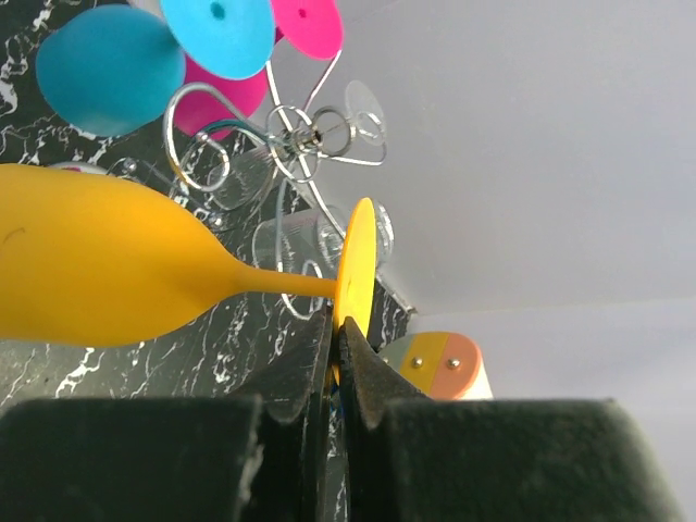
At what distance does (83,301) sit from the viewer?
15.9cm

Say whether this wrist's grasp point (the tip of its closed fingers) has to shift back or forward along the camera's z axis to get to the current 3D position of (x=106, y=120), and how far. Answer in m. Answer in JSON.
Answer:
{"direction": "forward", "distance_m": 0.153}

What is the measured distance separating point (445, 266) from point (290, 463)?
98.5 cm

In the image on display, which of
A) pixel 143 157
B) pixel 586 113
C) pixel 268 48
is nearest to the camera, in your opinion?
pixel 268 48

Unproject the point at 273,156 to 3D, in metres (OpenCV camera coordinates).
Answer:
(-0.048, -0.077, 0.305)

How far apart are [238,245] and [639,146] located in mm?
636

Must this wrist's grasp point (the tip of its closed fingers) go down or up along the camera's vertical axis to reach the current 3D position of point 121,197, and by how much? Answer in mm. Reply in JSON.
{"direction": "up", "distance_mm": 45}

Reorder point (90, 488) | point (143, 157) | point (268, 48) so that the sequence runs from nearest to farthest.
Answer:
point (90, 488) → point (268, 48) → point (143, 157)

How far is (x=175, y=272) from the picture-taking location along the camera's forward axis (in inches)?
6.28

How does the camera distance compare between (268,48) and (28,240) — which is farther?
(268,48)

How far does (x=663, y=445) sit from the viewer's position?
745mm

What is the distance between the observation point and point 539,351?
3.203ft

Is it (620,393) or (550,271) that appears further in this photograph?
(550,271)

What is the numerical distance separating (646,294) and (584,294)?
0.119m

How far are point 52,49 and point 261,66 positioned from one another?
0.499ft

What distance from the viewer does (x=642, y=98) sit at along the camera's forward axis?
579 mm

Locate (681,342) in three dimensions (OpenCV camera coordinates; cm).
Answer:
(67.0, 15.3, 82.6)

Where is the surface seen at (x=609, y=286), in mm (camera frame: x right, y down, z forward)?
(591, 50, 925)

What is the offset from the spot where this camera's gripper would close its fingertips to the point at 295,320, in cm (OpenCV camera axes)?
(-7.9, 8.3, 62.2)

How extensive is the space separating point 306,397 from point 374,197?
800mm

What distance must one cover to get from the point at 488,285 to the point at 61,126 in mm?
892

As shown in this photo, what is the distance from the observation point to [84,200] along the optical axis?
0.526 ft

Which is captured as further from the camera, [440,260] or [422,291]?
[422,291]

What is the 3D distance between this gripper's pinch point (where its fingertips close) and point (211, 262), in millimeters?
53

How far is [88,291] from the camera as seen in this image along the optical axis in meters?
0.158

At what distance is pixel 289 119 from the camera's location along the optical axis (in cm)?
33.6

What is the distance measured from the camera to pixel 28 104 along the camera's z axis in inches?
17.92
